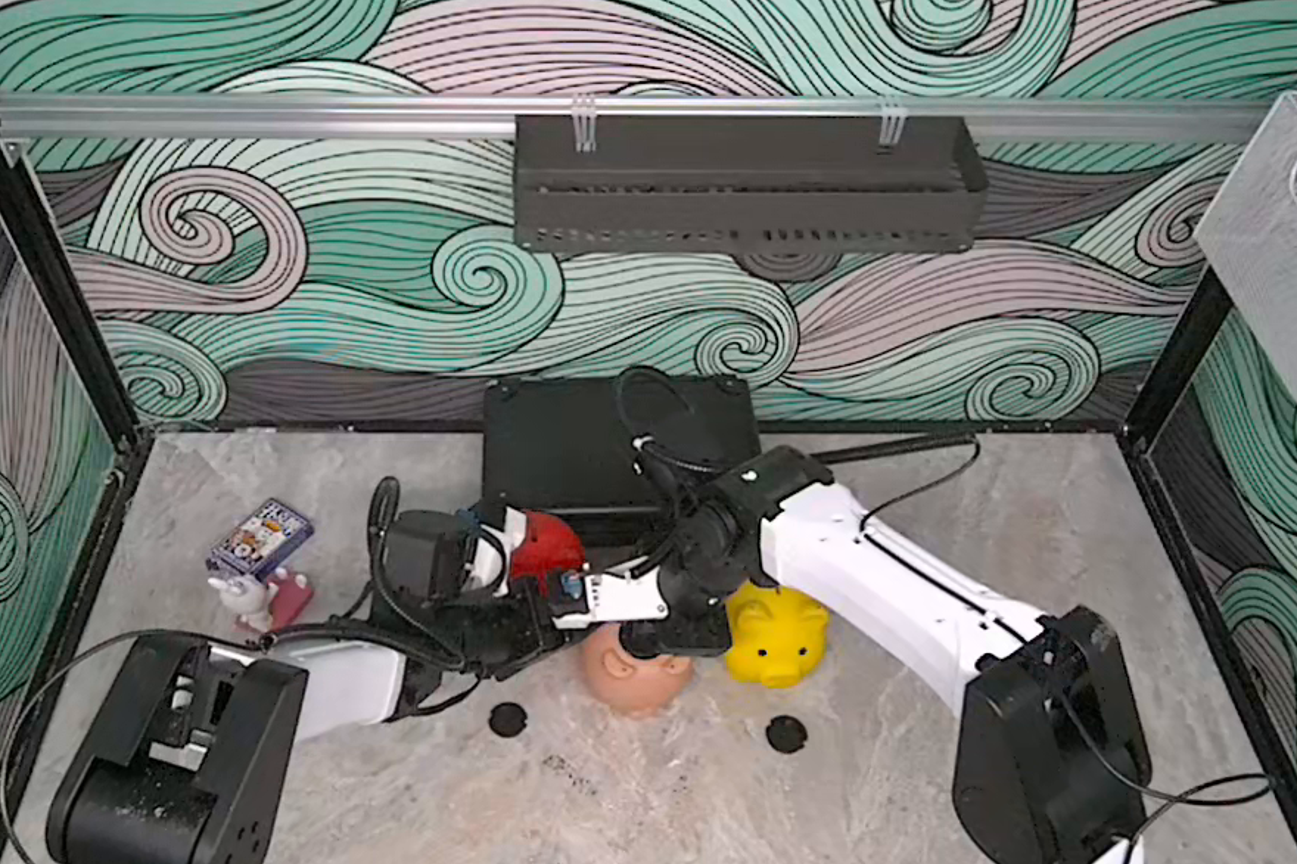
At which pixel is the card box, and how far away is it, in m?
(260, 544), 1.105 m
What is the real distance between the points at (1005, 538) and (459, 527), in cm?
63.2
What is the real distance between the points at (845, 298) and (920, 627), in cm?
63.7
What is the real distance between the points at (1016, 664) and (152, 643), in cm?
45.1
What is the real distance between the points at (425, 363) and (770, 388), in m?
0.40
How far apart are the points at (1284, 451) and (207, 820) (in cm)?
103.0
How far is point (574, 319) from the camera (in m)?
1.17
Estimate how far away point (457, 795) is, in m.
0.95
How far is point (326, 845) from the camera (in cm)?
91.8
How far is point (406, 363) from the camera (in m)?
1.24
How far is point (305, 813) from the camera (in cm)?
93.8
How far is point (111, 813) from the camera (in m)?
0.52
